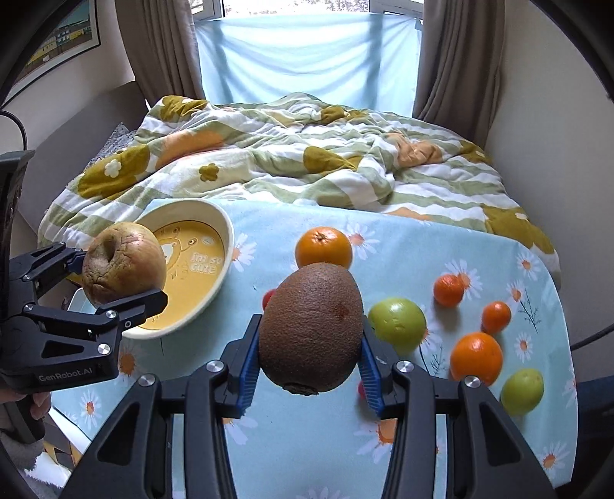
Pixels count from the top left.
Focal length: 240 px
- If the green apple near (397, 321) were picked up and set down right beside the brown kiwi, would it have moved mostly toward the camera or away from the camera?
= toward the camera
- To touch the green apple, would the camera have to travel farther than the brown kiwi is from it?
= yes
